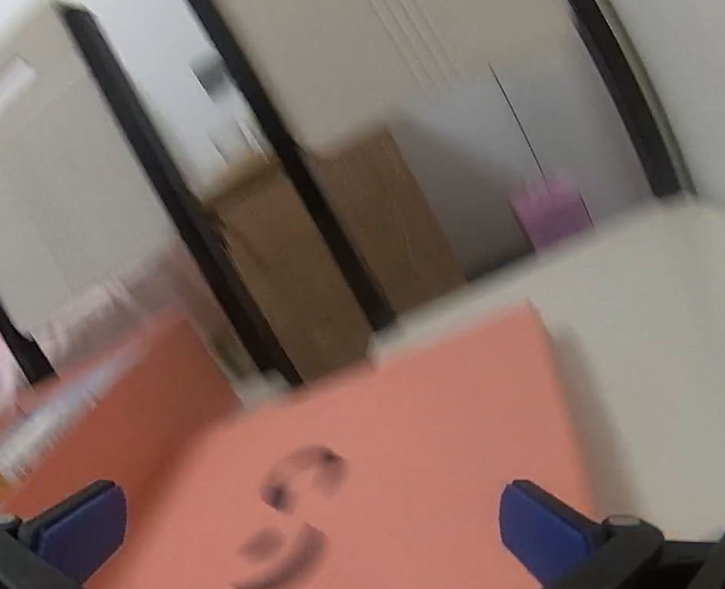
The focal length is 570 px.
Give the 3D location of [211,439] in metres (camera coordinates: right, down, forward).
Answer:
(-0.120, 0.115, 0.442)

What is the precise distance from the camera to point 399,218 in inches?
40.88

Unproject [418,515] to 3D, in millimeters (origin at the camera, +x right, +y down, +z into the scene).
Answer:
(26, 97, 243)

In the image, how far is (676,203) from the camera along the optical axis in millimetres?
488

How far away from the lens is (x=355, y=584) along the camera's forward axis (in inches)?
8.65

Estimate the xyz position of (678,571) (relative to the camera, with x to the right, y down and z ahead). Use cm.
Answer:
(5.0, 4.1, 7.3)

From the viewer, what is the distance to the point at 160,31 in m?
1.303

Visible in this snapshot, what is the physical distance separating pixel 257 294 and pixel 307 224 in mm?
163

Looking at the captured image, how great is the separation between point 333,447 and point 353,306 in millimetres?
762

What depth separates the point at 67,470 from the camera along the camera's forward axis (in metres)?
0.344

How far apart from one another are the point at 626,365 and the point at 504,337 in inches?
3.14

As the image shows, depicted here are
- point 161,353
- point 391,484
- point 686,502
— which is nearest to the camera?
point 686,502

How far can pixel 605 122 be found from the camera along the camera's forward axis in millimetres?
699

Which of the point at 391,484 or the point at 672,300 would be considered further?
the point at 672,300

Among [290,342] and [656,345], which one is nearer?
[656,345]

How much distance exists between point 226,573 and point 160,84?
1.352 m

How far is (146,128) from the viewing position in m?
0.564

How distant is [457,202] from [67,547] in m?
1.408

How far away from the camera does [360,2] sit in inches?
19.38

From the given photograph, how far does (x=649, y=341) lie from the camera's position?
33.4 cm

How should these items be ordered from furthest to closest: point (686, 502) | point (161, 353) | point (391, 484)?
point (161, 353) → point (391, 484) → point (686, 502)

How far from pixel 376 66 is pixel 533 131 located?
2.806 feet
